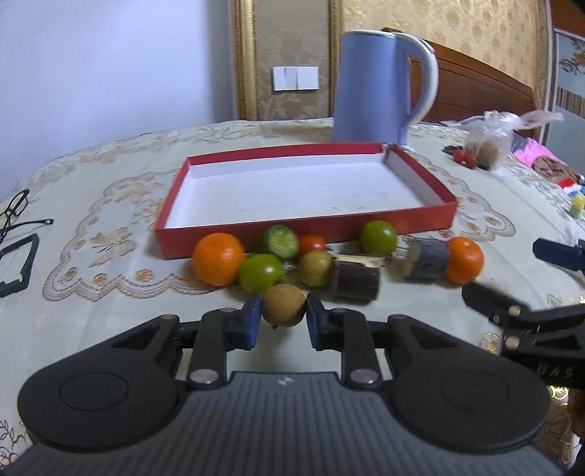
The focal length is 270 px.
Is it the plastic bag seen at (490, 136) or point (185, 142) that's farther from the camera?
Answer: point (185, 142)
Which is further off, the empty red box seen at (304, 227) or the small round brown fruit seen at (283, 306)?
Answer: empty red box
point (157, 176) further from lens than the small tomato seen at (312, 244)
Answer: Yes.
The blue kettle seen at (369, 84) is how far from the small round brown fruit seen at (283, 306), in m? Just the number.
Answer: 0.398
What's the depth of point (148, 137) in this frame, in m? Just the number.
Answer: 0.578
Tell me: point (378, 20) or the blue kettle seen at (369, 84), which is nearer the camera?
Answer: blue kettle seen at (369, 84)
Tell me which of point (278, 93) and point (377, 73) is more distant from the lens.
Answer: point (278, 93)
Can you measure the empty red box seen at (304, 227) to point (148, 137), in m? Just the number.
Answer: 0.543
